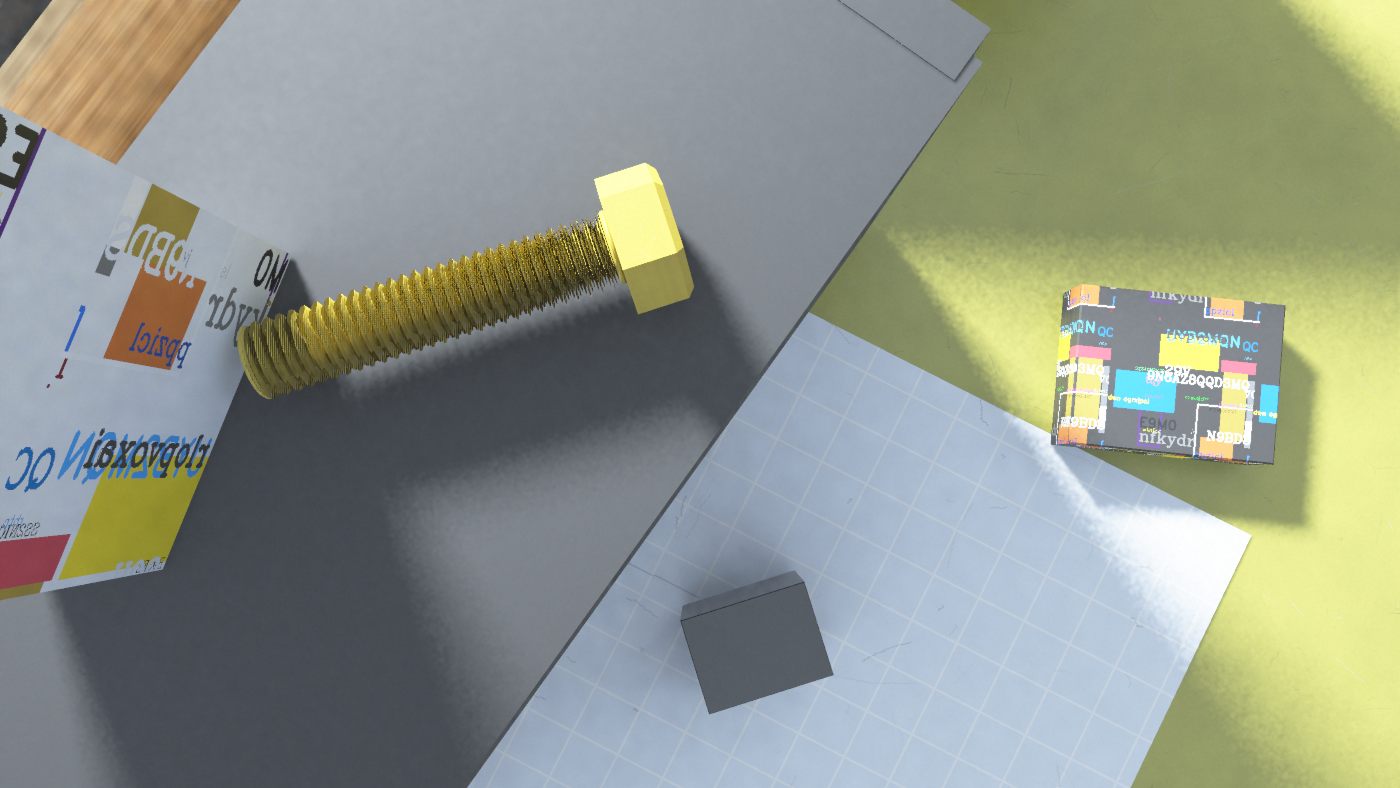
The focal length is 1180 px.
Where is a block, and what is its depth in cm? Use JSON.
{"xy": [754, 641], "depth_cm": 48.7}
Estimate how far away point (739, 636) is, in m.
0.487
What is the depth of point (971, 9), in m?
0.559
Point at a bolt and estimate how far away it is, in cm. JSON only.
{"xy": [478, 290], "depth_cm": 28.9}
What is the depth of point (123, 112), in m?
0.404
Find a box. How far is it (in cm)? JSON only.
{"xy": [1168, 375], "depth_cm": 51.8}
